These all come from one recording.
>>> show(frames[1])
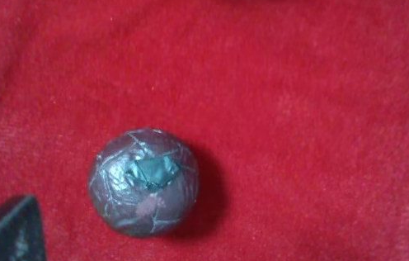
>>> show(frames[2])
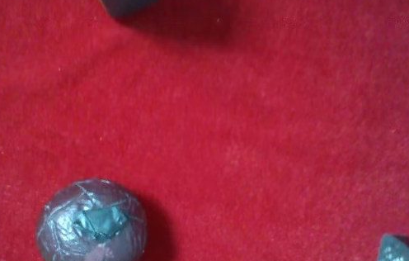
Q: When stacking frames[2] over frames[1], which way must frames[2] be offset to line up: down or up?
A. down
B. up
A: B. up
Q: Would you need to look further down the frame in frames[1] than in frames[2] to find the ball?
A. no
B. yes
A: A. no
